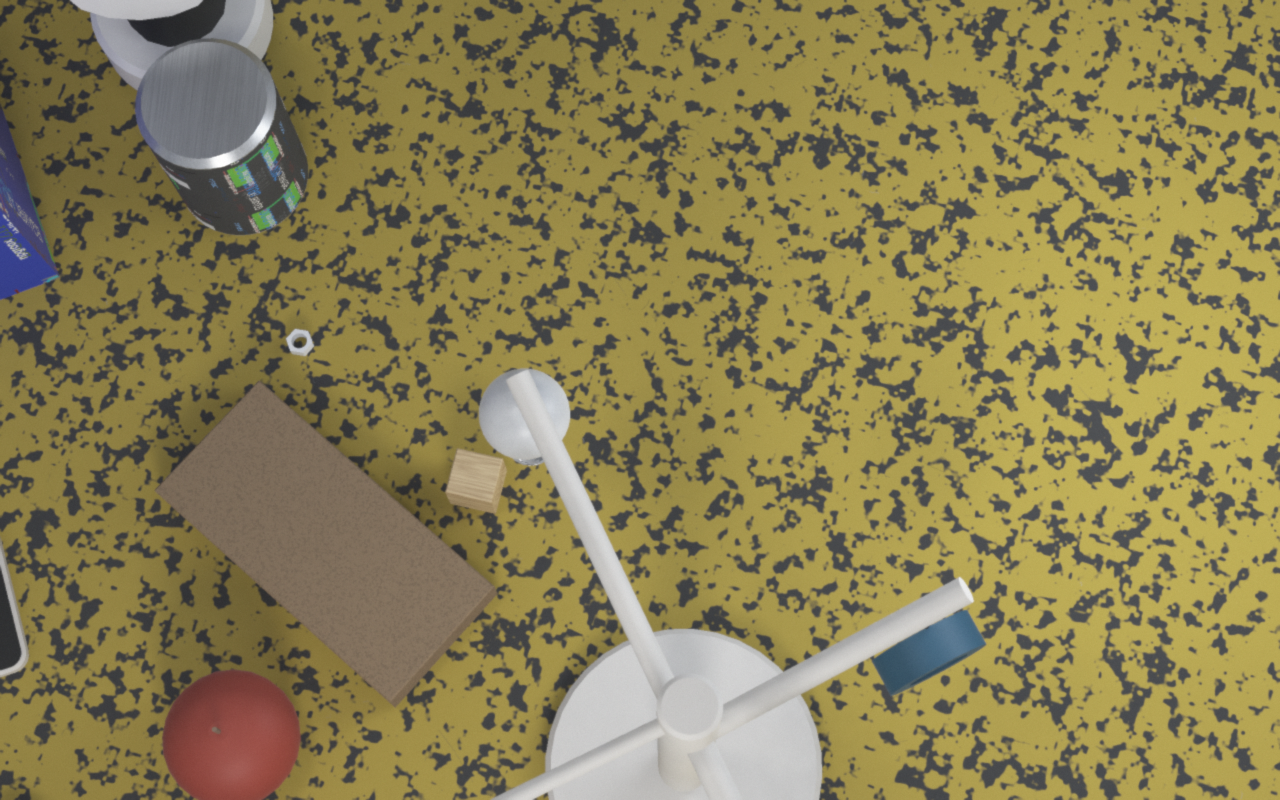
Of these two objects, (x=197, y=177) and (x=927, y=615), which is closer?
(x=927, y=615)

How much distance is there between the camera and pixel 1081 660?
43.38 inches

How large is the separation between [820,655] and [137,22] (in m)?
0.531

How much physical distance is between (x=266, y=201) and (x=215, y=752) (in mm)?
304

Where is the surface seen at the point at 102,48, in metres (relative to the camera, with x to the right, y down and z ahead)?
(-0.305, -0.200, 1.168)

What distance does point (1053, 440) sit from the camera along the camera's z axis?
44.64 inches

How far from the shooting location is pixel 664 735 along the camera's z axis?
2.774ft

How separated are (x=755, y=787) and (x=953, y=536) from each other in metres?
0.176

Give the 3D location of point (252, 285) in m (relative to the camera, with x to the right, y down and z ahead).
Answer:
(-0.219, -0.065, 1.163)

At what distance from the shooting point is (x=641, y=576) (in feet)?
3.663

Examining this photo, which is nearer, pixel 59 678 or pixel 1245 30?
pixel 59 678

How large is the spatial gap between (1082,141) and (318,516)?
0.482 metres

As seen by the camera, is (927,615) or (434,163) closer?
(927,615)

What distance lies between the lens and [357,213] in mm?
1173

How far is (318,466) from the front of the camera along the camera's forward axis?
1.109 metres

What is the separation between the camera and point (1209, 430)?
1134mm

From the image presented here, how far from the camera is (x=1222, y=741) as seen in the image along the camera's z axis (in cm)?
109.0
